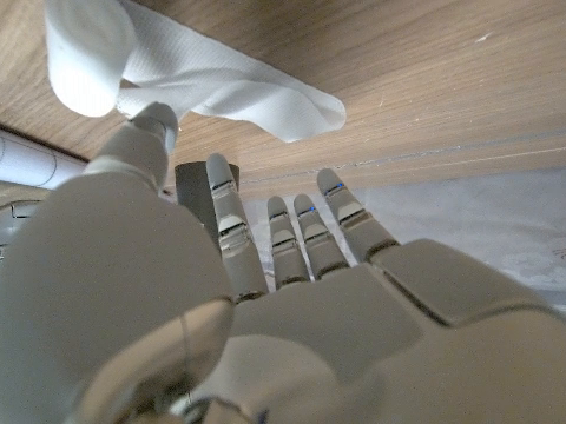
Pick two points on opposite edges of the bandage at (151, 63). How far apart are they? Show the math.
Physical span ≈ 11.9 cm
Opposite edges: (47, 51), (305, 83)
Span in the image = √((305 - 47)² + (83 - 51)²) = 260 px
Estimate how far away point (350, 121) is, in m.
0.214
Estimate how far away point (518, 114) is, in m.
0.215
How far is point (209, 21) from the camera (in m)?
0.106
